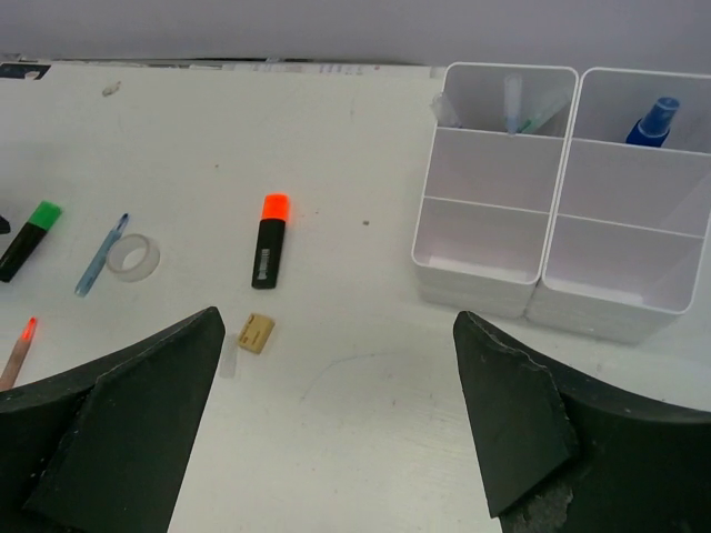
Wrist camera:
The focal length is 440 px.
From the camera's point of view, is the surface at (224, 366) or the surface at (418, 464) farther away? The surface at (224, 366).
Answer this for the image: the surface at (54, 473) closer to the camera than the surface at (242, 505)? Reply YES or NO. YES.
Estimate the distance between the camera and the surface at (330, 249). Approximately 437 millimeters.
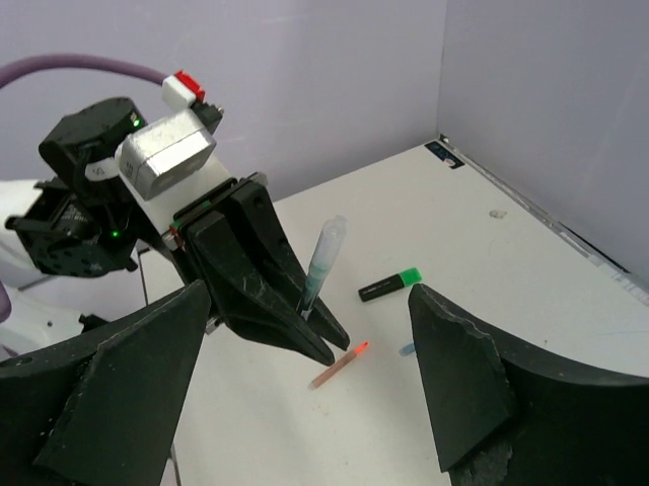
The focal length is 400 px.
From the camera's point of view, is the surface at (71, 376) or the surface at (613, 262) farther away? The surface at (613, 262).
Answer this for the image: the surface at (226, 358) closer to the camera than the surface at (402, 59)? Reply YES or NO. YES.
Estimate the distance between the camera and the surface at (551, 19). Approximately 591 millimeters.
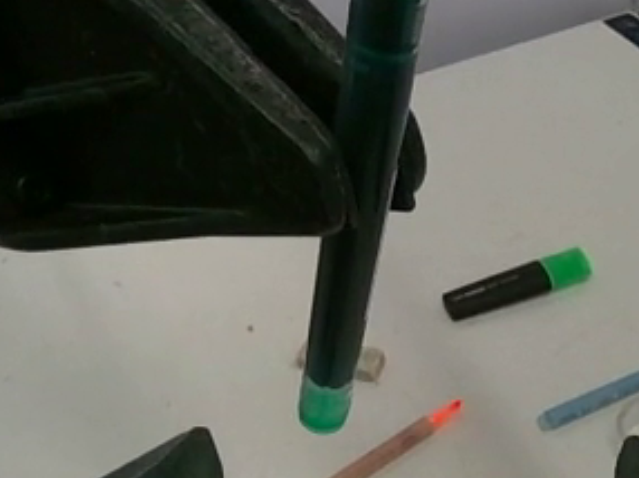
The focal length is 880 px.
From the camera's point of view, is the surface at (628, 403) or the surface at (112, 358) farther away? The surface at (112, 358).
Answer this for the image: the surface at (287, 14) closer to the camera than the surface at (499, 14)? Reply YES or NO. YES.
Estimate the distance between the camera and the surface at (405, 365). Approximately 568 millimeters.
